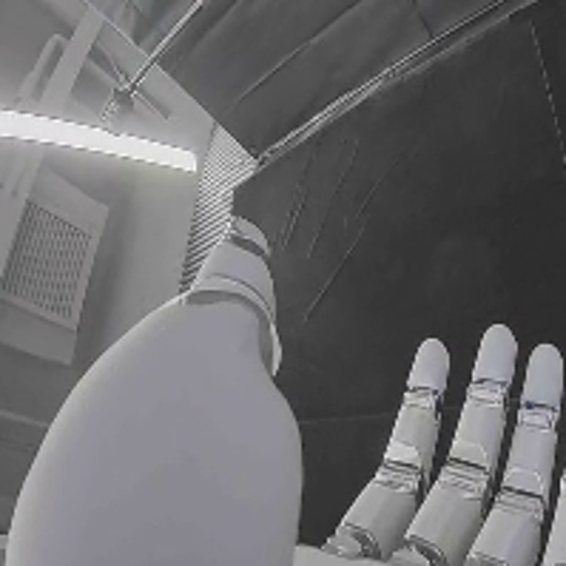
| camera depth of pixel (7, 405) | 1968 mm. |
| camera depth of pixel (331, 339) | 1087 mm. |
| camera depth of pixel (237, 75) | 1359 mm. |
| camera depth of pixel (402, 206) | 1016 mm. |
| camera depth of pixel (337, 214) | 1199 mm. |
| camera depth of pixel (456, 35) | 1015 mm. |
